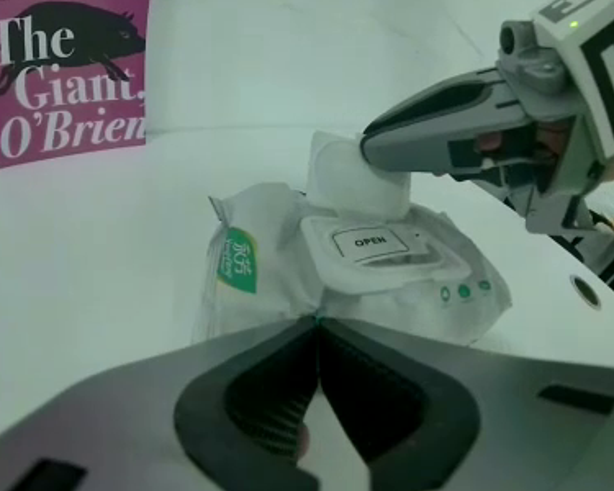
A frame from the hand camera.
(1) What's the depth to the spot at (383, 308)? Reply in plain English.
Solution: That's 0.130 m.
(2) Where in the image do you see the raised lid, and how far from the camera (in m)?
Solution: (343, 175), 0.155 m
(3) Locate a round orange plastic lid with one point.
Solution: The camera can't see the round orange plastic lid from here.
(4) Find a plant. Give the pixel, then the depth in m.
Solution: I don't see any plant in this image.
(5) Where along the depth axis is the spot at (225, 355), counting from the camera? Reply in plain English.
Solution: The spot at (225, 355) sits about 0.080 m away.
